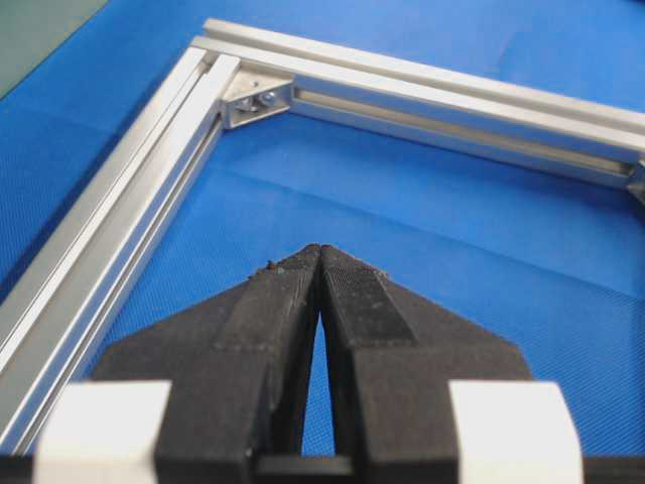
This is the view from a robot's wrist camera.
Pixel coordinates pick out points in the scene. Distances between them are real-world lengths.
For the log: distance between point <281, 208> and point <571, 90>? around 8 inches
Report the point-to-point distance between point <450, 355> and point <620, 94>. around 14 inches
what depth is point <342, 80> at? around 13 inches
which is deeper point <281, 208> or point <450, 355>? point <281, 208>
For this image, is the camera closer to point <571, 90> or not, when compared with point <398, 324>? no
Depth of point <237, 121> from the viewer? around 13 inches
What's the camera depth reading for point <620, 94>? around 15 inches
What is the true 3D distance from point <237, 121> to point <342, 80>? around 2 inches
